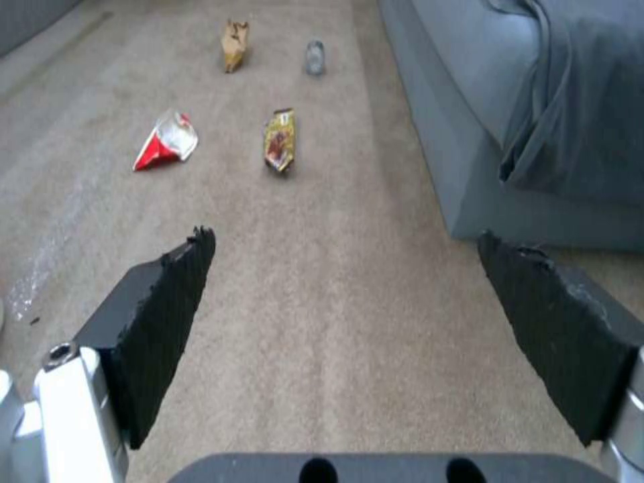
distance to point 239,136 minus distance to point 467,113: 0.249 metres.
point 298,63 depth: 1.052 metres.
farther from lens, point 388,45 or point 301,132: Point 388,45.
closer to viewer point 387,365 vs point 315,204: Point 387,365.
